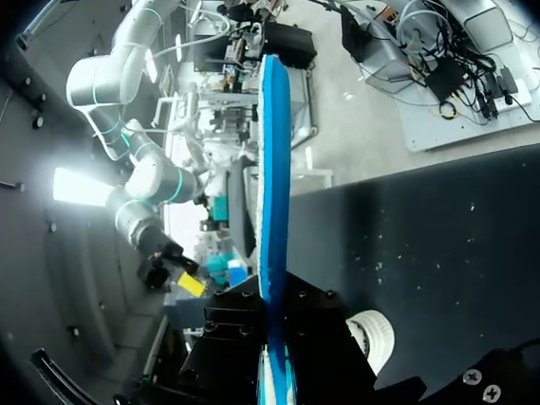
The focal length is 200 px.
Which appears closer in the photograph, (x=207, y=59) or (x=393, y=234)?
(x=393, y=234)

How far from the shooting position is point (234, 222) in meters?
1.723

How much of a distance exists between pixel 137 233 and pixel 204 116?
13.526 ft

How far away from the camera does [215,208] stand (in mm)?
2734

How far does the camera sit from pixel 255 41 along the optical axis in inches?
62.26

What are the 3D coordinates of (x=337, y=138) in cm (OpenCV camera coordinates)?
(52.3, -49.6, 144.8)

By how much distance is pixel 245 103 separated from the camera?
1.946 m

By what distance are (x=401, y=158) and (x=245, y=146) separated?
9.475 feet

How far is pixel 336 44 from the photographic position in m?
1.237

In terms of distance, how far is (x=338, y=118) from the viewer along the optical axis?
1.410 m

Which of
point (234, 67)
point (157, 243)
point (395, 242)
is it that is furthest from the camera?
point (234, 67)

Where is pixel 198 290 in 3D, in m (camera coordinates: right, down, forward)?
(-0.107, 0.131, 0.266)

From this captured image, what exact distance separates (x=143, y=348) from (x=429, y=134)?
5.193m

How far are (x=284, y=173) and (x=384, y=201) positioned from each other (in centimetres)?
19.5

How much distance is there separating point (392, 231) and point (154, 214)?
43.8 cm

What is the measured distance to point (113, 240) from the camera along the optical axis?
3128 mm

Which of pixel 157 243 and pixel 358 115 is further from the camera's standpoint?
pixel 358 115

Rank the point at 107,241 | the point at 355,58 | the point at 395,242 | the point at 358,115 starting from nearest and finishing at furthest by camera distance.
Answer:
the point at 395,242 → the point at 355,58 → the point at 358,115 → the point at 107,241

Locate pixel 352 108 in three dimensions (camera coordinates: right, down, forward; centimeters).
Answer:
(58.3, -66.9, 122.9)

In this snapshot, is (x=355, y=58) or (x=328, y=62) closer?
(x=355, y=58)

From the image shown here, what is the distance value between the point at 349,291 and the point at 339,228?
4.11 inches

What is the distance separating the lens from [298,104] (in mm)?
1728

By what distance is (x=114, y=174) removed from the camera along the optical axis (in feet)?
9.477
